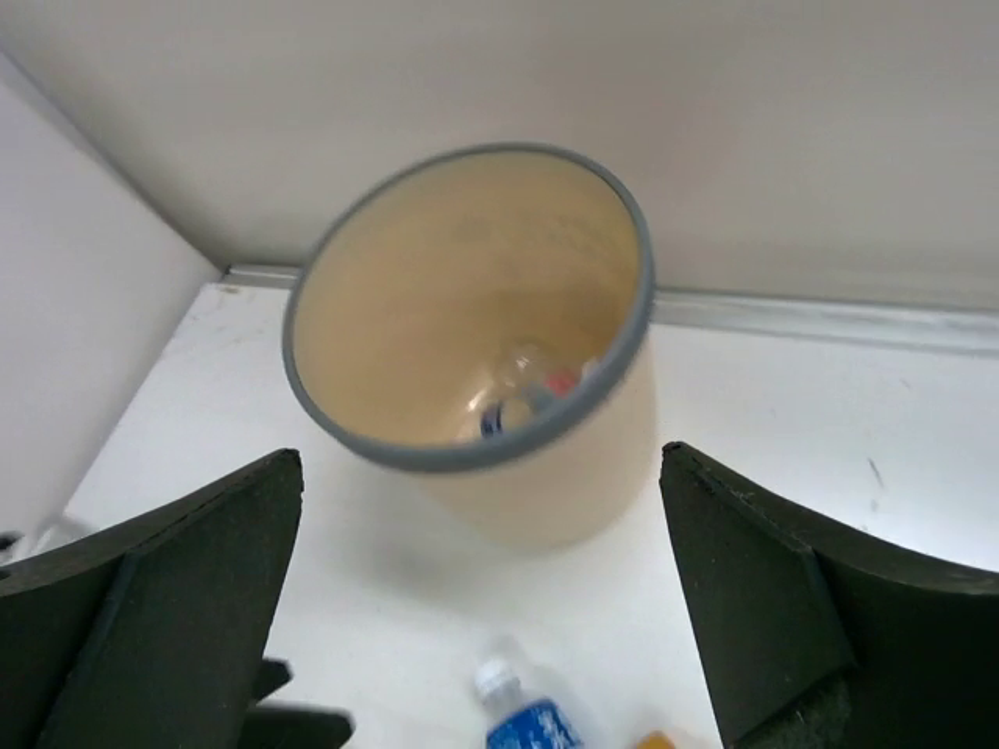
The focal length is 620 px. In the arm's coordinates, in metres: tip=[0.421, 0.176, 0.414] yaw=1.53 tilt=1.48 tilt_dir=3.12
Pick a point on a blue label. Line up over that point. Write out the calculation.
Blue label: at (539, 726)
Where the gripper would land: (648, 689)
Error right in the picture ≈ -0.071 m
Error up in the picture ≈ -0.027 m
Picture right, in the arm's axes = (cos(yaw), sin(yaw)) = (cos(1.53), sin(1.53)) = (0.041, 0.999)
Picture up, in the arm's axes = (-sin(yaw), cos(yaw)) = (-0.999, 0.041)
Move = error right * picture right + error up * picture up = -0.071 * (0.041, 0.999) + (-0.027) * (-0.999, 0.041) = (0.024, -0.072) m
Goal = tip + move = (0.421, 0.176) + (0.024, -0.072) = (0.445, 0.104) m
Distance to move = sqrt(0.024^2 + (-0.072)^2) = 0.076 m
Lined up already (within 0.02 m)? 0.076 >= 0.02, so no
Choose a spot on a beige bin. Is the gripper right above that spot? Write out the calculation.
Beige bin: at (501, 245)
Where the gripper would land: (648, 689)
Error right in the picture ≈ -0.057 m
Error up in the picture ≈ 0.310 m
Picture right, in the arm's axes = (cos(yaw), sin(yaw)) = (cos(1.53), sin(1.53)) = (0.041, 0.999)
Picture up, in the arm's axes = (-sin(yaw), cos(yaw)) = (-0.999, 0.041)
Move = error right * picture right + error up * picture up = -0.057 * (0.041, 0.999) + 0.310 * (-0.999, 0.041) = (-0.312, -0.044) m
Goal = tip + move = (0.421, 0.176) + (-0.312, -0.044) = (0.109, 0.132) m
Distance to move = sqrt((-0.312)^2 + (-0.044)^2) = 0.315 m
Lined up (within 0.02 m)? 0.315 >= 0.02, so no
